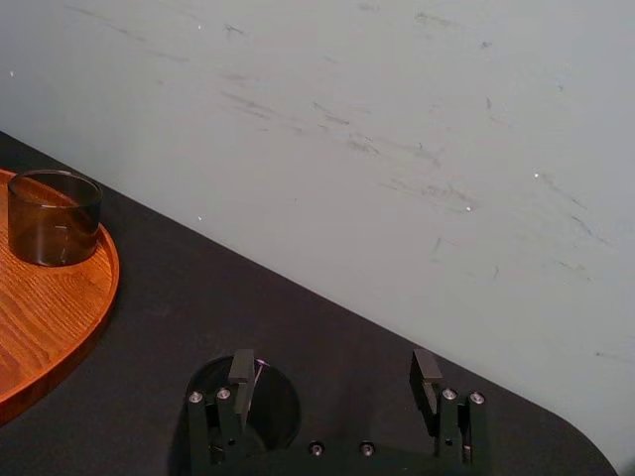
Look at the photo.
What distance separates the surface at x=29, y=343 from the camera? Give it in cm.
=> That's 25.9 centimetres.
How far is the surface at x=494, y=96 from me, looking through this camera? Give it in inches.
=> Somewhere near 13.2 inches.
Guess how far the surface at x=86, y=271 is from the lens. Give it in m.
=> Roughly 0.336 metres.
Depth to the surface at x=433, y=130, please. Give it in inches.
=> Maybe 14.1 inches.
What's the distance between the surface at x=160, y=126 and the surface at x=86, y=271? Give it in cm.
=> Close to 19.0 centimetres.
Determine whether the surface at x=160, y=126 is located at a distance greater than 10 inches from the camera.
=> Yep.
